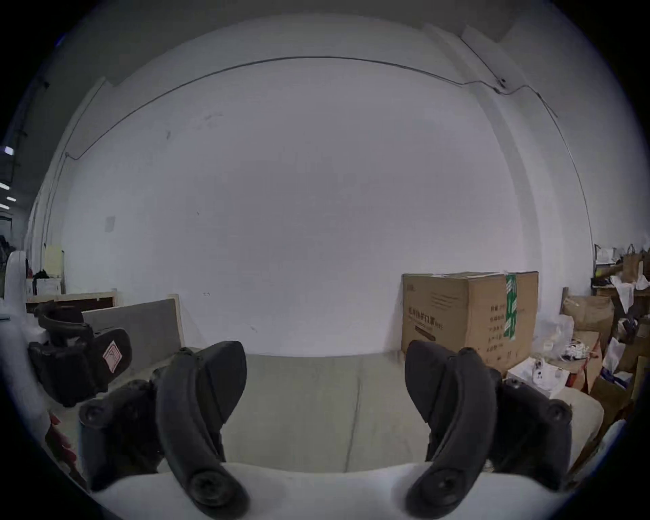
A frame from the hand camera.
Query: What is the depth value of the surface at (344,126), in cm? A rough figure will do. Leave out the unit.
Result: 120
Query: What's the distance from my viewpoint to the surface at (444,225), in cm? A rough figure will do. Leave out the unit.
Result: 117
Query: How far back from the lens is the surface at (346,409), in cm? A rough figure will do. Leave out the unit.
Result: 60
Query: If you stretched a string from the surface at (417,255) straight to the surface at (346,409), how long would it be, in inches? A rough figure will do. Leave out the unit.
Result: 39
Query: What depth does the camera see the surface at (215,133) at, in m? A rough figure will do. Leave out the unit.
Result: 1.19
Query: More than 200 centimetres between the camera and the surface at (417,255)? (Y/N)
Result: N
